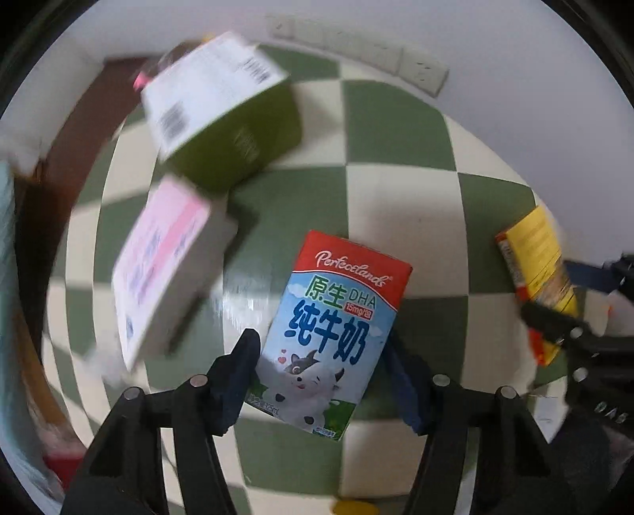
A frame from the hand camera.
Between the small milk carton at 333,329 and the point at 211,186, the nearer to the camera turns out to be the small milk carton at 333,329.
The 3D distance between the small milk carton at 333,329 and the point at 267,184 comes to 0.09 meters.
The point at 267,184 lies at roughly 0.14 meters from the camera.
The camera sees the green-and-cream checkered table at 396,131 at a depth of 0.14 meters.
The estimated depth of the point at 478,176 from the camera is 0.13 meters.
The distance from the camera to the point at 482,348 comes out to 0.12 meters.
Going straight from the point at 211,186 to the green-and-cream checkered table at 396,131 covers 0.12 meters.
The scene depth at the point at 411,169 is 0.13 meters.
